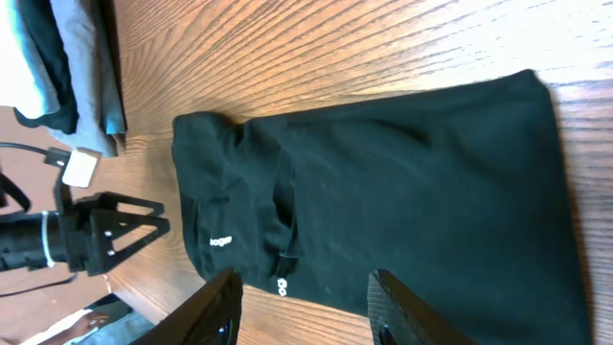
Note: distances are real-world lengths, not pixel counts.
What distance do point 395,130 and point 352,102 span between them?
4.8cm

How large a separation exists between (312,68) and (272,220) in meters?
0.145

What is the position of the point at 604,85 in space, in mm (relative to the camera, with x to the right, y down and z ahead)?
(147, -42, 151)

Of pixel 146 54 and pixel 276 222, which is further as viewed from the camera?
pixel 146 54

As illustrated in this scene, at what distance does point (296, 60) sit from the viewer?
0.879 feet

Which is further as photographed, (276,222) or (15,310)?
(15,310)

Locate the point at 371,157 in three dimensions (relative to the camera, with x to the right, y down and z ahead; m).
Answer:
(0.049, -0.010, 0.226)

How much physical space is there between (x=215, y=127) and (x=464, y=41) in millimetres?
238

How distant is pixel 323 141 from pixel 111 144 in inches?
17.95

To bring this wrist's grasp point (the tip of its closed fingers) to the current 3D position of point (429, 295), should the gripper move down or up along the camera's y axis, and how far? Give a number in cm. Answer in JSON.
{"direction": "down", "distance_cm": 5.3}

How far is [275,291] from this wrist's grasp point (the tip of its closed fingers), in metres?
0.273

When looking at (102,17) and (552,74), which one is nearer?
(552,74)

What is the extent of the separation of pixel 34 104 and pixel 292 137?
0.438 metres

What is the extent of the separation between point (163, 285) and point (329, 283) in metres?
0.468

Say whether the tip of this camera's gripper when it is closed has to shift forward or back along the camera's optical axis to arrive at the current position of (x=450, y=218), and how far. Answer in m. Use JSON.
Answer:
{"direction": "forward", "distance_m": 0.105}

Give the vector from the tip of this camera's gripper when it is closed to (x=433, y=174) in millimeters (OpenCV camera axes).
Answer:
(84, -32, 106)

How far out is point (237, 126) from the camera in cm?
32.2

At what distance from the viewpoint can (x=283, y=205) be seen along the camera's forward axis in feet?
0.941

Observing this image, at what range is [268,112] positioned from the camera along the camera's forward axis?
1.003 feet

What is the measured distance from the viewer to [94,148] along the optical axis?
0.525 meters

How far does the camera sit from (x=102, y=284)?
91.2cm

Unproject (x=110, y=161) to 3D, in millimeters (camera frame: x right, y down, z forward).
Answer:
(-399, -20, 637)

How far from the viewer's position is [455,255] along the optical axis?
0.202m

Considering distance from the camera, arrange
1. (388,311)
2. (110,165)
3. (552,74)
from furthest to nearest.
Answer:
(110,165)
(552,74)
(388,311)

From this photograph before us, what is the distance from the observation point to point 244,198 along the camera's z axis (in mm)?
332

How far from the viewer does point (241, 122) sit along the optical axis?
1.098 feet

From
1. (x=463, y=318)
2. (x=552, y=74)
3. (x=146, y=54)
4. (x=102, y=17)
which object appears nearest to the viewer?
(x=552, y=74)
